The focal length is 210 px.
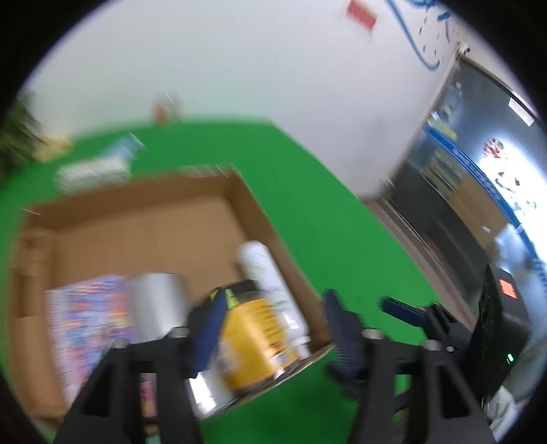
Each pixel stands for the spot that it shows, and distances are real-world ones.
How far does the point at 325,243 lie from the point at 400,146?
6.044 feet

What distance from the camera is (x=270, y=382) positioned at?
0.545ft

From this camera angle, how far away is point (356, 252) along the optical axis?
0.452 metres

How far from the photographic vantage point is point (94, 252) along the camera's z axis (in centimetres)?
25.5

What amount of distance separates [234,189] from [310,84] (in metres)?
0.803

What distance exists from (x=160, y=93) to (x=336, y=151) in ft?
3.717

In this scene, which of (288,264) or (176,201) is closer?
(288,264)

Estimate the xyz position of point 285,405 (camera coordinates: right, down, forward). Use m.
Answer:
(0.016, 0.231, 0.218)

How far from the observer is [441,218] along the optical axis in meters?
1.682

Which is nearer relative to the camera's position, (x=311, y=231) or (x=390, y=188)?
(x=311, y=231)

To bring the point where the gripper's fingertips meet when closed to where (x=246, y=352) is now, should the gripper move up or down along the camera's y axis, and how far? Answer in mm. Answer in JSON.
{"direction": "down", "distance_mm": 73}

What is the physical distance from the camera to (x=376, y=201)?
228.5cm

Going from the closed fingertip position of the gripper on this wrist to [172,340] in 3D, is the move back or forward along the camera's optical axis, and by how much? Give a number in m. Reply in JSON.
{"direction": "back", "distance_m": 0.057}

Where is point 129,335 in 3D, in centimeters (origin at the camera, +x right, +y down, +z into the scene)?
(-16.0, 11.0, 17.4)

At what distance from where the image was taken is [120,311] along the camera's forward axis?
0.612ft

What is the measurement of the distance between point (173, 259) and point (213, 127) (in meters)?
0.587

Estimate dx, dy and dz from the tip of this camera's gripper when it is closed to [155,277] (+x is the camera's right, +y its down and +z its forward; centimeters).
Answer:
(-12.0, 0.8, 5.7)

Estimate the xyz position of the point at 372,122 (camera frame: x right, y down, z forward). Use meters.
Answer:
(0.696, -0.805, 1.223)

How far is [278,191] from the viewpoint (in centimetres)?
52.3

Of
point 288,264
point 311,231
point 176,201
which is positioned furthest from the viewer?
point 311,231

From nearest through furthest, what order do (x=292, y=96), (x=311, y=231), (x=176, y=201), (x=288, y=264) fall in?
(x=288, y=264), (x=176, y=201), (x=311, y=231), (x=292, y=96)

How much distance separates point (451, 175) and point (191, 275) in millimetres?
2304

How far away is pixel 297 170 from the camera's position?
63.0 cm

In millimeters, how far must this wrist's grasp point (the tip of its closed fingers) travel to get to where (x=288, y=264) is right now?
164

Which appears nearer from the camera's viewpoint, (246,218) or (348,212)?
(246,218)

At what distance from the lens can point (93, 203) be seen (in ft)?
0.877

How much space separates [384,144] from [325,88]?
0.933m
